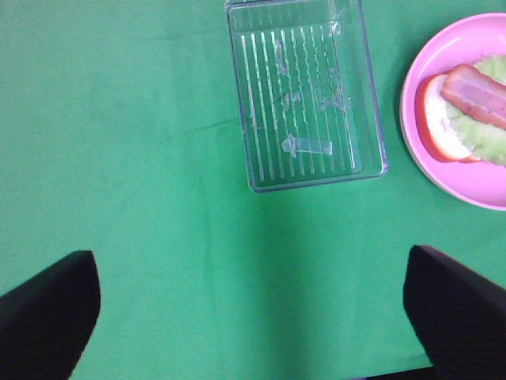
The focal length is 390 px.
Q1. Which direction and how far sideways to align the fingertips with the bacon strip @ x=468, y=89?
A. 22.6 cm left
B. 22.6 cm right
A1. B

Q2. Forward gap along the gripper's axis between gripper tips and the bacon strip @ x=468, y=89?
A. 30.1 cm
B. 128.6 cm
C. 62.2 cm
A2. A

